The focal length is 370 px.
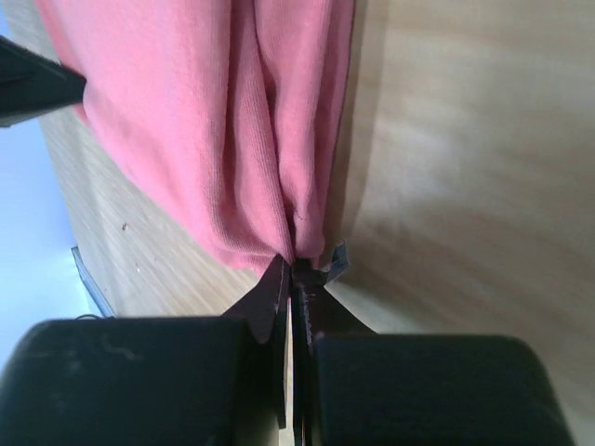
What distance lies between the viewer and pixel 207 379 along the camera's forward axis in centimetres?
3.6

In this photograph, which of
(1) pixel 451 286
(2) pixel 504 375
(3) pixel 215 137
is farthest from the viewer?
(3) pixel 215 137

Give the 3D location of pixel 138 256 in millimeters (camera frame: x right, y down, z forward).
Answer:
(-159, 34, 359)

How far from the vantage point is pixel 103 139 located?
25.1cm

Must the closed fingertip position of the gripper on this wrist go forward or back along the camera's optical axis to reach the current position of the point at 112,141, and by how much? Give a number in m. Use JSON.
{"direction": "forward", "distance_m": 0.089}

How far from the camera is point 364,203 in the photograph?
11.8 cm

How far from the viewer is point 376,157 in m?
0.110

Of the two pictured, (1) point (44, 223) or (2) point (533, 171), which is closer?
(2) point (533, 171)

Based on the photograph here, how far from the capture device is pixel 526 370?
0.105ft

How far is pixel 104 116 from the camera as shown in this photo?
240 millimetres

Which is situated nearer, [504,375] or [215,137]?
[504,375]

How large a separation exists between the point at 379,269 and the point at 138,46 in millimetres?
152

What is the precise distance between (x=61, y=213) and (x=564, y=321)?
801mm

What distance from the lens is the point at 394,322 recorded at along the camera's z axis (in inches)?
4.97

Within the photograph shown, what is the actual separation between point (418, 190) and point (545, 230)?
0.032 metres

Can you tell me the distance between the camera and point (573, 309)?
0.082 metres

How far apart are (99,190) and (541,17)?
41.0cm

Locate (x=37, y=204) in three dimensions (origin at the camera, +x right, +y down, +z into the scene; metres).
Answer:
(-0.477, -0.032, 0.658)

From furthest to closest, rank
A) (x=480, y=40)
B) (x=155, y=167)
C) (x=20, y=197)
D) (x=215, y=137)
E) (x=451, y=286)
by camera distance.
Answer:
(x=20, y=197) > (x=155, y=167) > (x=215, y=137) > (x=451, y=286) > (x=480, y=40)

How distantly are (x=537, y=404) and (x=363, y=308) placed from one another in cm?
10.7

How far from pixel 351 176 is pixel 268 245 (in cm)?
4.5

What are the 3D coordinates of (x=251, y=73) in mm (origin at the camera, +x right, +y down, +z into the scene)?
(-16, -49, 120)

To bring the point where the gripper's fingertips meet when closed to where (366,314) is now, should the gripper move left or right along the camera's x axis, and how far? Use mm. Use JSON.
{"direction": "right", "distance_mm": 28}

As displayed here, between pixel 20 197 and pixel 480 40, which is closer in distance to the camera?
pixel 480 40

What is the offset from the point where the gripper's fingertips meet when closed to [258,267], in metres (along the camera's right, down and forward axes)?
(-0.014, 0.001, 0.005)

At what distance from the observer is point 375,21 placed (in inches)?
3.76

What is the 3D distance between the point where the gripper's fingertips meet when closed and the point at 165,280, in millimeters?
205
